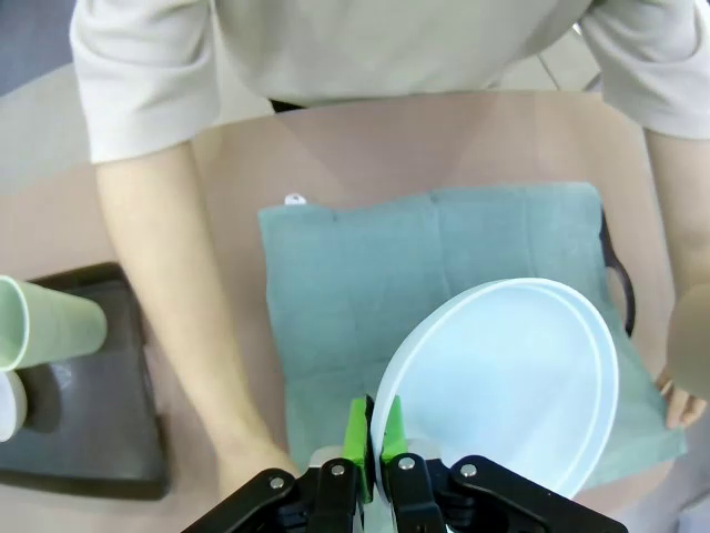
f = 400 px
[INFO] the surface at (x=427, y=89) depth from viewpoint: 44.3 centimetres
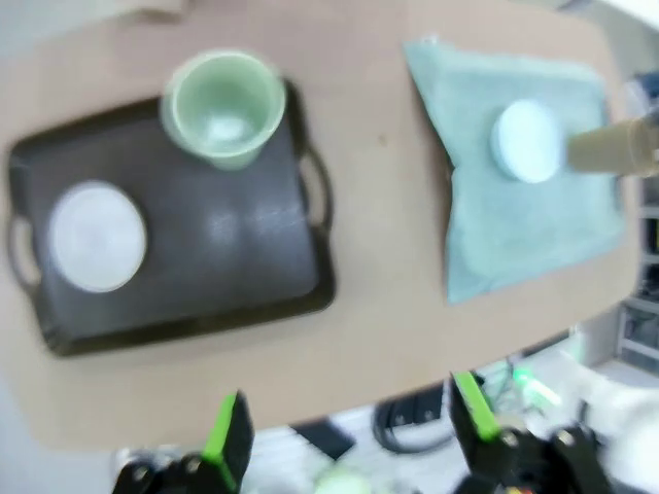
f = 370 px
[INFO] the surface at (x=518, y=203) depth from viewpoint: 48.9 centimetres
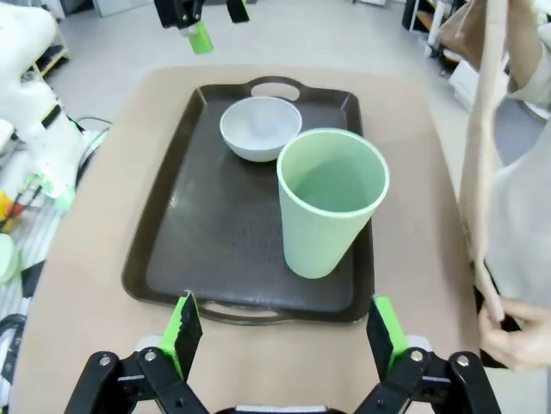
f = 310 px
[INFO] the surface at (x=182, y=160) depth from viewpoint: 44.8 centimetres
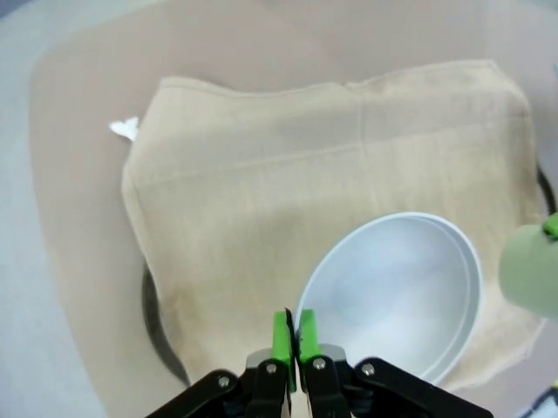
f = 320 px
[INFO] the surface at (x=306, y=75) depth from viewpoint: 25.6 centimetres
